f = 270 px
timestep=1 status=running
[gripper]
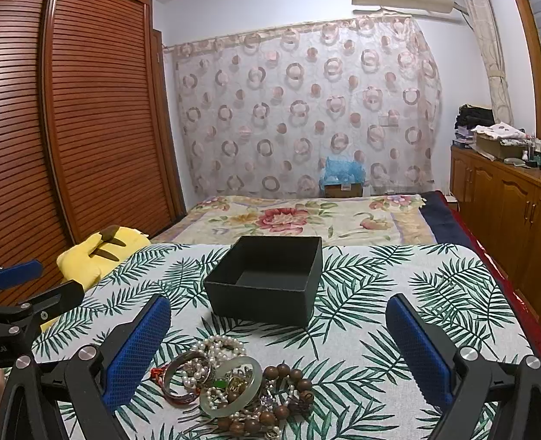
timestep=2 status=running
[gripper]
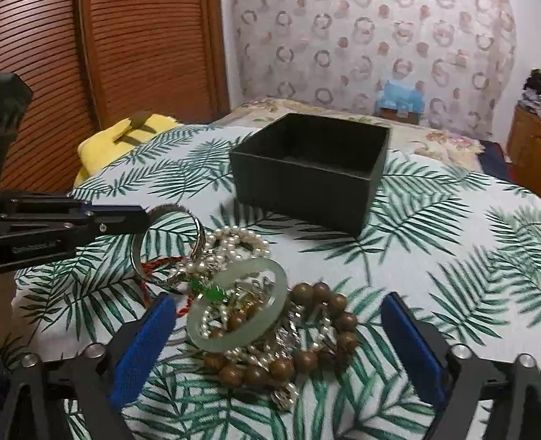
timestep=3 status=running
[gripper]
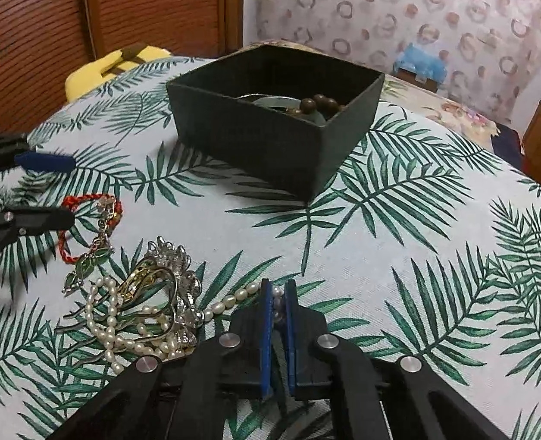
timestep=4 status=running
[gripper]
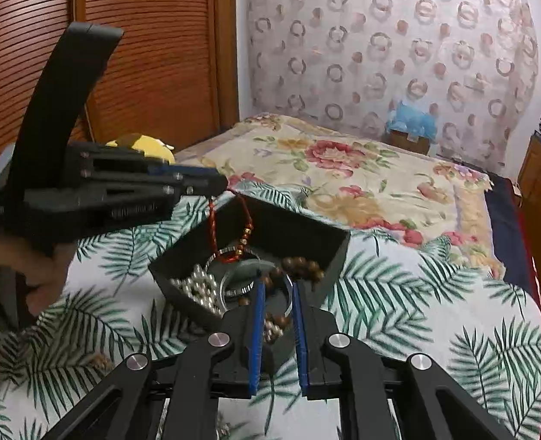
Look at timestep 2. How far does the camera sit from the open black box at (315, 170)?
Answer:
0.197 m
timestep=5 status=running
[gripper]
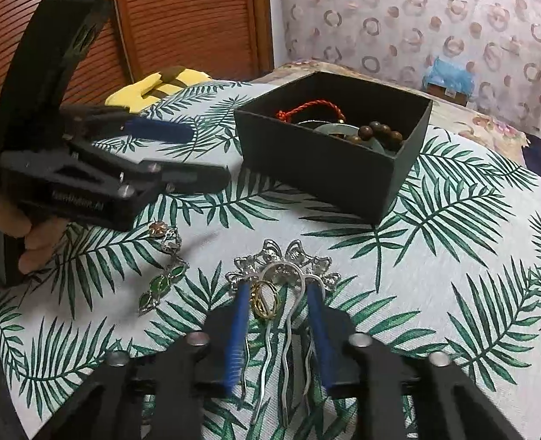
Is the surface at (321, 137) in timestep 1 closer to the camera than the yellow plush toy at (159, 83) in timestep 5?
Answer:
nope
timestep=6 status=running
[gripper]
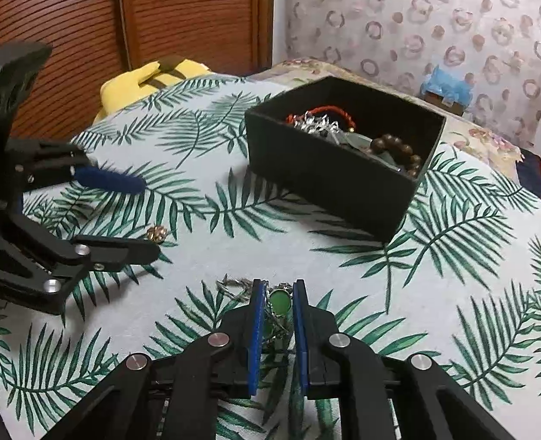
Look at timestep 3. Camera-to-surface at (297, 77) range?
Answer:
0.232 m
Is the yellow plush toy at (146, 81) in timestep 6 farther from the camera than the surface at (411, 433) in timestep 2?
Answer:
yep
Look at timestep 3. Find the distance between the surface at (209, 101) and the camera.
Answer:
0.155 m
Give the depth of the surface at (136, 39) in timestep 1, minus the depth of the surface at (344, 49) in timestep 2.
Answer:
-0.628 m
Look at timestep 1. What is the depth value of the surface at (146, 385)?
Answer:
0.227 m
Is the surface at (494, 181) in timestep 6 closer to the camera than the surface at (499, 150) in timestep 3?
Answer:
yep
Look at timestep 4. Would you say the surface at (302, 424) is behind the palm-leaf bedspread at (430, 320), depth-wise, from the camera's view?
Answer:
nope
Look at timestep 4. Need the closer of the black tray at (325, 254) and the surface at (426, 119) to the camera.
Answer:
the black tray at (325, 254)
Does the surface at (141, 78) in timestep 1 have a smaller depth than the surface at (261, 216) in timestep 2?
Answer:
nope
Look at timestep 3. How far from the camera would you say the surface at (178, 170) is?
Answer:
0.189 m
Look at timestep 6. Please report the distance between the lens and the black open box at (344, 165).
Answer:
0.152 m
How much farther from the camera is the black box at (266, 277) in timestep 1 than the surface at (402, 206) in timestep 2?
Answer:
0.156 m
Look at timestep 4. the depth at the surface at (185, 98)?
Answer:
1.114 m
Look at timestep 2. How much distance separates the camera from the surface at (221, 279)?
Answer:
0.173 m
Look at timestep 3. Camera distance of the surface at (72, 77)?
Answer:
0.463 m
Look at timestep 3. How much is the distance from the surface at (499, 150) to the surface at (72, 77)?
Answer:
1.484 m
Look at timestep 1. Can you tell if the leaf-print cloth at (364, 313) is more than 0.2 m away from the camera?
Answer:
yep
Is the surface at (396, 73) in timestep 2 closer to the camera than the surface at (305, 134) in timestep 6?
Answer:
nope
